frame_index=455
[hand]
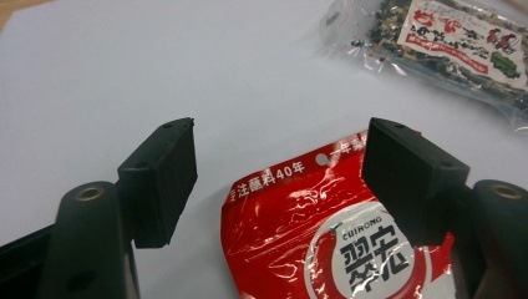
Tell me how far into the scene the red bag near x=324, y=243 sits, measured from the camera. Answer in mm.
159 mm
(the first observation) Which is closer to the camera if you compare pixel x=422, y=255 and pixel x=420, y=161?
pixel x=420, y=161
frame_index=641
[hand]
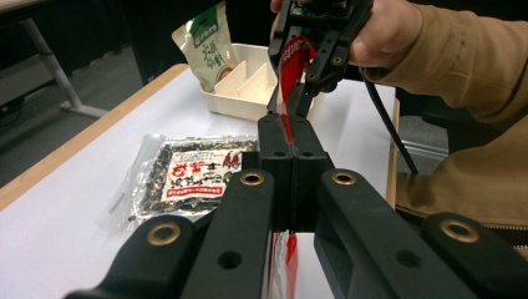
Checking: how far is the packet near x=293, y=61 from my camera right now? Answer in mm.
189 mm
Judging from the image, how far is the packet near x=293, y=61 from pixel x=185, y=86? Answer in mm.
501 mm
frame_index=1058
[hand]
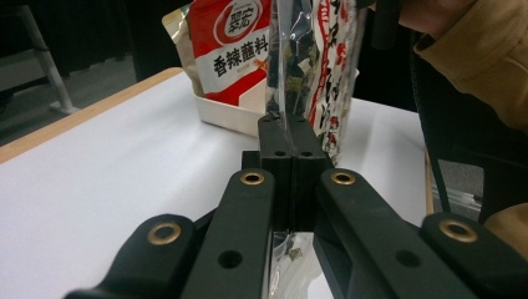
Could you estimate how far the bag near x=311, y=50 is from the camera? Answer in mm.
126 mm
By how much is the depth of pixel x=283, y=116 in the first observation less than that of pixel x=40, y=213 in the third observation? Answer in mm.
76 mm
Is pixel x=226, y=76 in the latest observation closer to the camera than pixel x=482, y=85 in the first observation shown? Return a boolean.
false
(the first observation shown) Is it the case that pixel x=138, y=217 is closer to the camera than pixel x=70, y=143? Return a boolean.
true
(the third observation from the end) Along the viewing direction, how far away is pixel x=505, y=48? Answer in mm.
268 mm
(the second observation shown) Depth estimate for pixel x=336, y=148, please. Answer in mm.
456 mm
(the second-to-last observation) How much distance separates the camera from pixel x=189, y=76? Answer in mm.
677 mm
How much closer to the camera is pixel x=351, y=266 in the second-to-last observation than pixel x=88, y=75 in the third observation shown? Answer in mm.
2117 mm
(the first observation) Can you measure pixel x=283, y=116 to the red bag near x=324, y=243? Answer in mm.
98 mm
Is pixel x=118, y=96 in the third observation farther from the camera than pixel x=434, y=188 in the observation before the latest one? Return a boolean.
true
